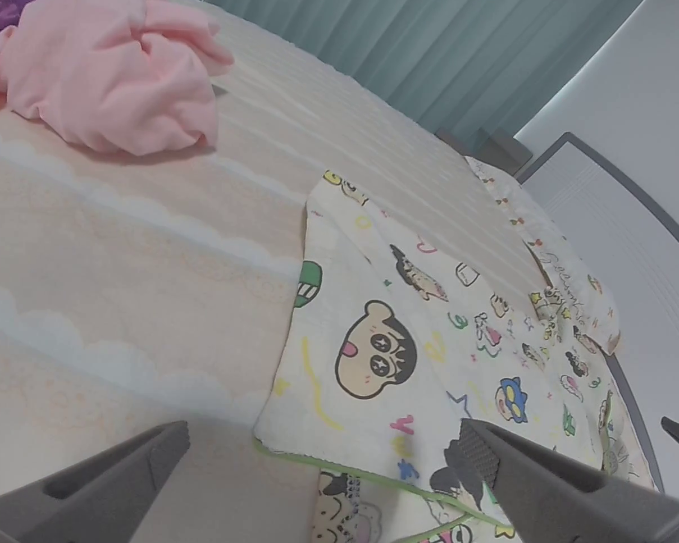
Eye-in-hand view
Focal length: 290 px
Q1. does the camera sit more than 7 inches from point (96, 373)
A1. nope

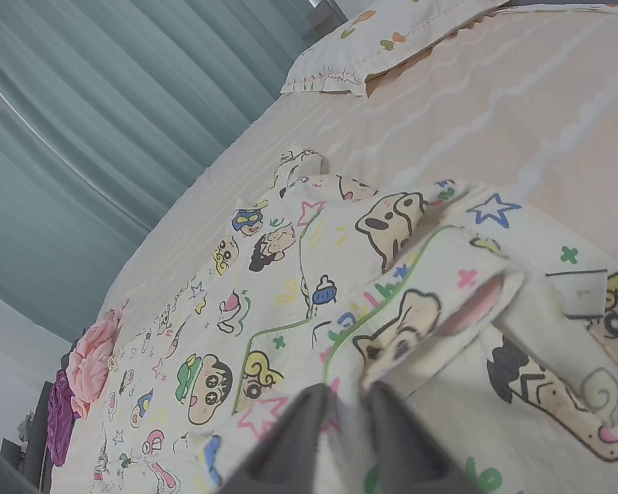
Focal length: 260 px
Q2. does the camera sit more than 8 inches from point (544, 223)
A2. nope

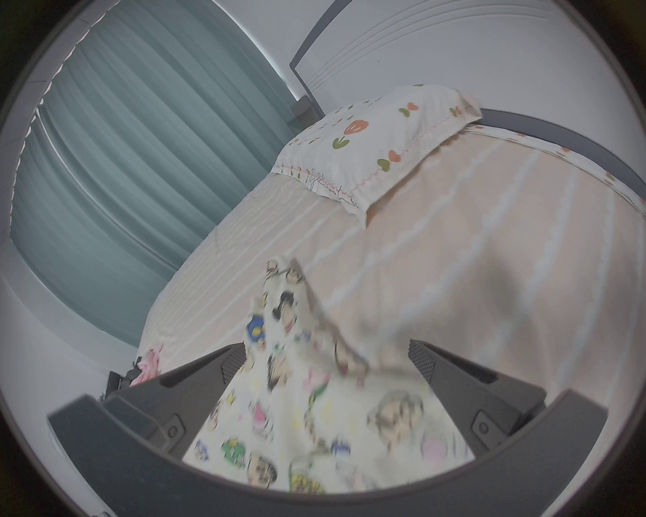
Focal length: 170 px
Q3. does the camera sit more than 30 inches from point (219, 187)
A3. yep

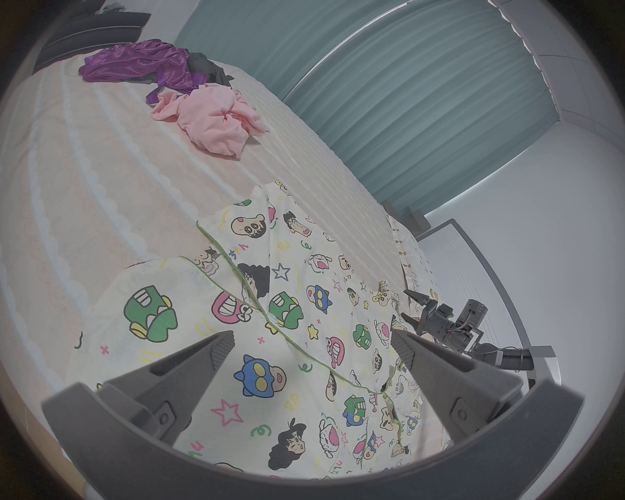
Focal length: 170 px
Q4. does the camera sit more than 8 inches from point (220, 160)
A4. yep

